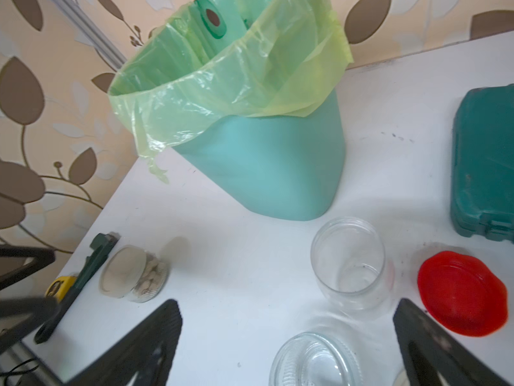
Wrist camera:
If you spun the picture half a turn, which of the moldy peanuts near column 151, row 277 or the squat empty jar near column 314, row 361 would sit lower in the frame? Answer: the moldy peanuts
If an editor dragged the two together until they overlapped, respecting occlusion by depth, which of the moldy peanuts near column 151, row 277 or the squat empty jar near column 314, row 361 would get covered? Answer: the moldy peanuts
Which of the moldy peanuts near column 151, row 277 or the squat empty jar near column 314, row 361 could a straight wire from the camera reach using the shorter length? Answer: the squat empty jar
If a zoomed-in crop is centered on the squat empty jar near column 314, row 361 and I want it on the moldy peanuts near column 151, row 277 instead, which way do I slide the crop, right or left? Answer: left
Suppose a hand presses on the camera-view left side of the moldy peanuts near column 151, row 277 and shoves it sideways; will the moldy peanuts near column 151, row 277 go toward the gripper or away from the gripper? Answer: toward the gripper
